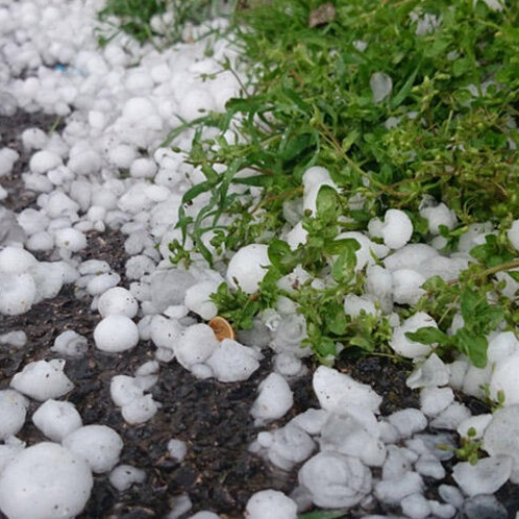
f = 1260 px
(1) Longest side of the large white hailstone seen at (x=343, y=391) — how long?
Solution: 0.7 inches.
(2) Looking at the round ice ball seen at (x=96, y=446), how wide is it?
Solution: 0.6 inches.
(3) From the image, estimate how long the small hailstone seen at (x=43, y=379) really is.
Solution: 0.6 inches.
